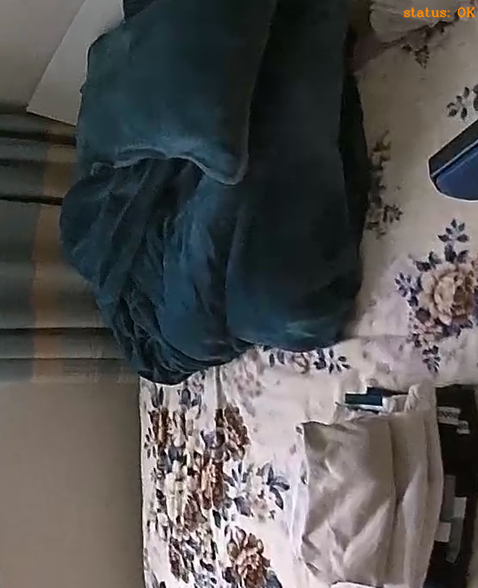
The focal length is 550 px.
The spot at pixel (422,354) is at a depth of 32.5 inches.
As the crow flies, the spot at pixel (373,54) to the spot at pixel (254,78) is 12.4 inches.
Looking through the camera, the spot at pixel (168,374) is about 51.1 inches away.
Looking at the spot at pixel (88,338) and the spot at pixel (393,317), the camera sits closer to the spot at pixel (393,317).
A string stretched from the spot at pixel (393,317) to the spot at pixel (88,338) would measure 42.8 inches.
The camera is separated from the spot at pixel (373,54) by 39.1 inches.
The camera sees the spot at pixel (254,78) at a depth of 32.7 inches.
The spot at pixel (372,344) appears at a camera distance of 36.0 inches.
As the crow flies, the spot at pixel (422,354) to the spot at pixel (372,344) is 4.3 inches.
